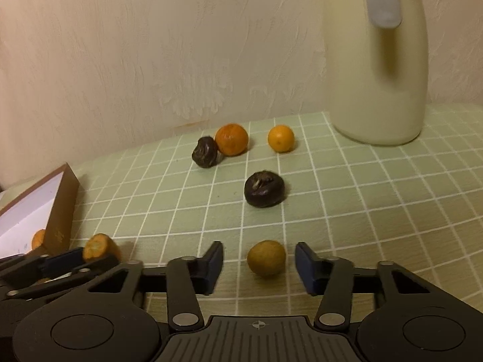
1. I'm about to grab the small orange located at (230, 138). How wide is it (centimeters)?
4.0 cm.
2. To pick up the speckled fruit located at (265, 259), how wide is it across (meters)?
0.028 m.
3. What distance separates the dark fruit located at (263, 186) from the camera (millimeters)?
231 mm.
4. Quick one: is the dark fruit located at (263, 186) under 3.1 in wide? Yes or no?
Yes.
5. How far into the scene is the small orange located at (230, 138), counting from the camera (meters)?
0.302 m.
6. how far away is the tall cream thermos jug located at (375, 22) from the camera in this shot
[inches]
6.1 in.
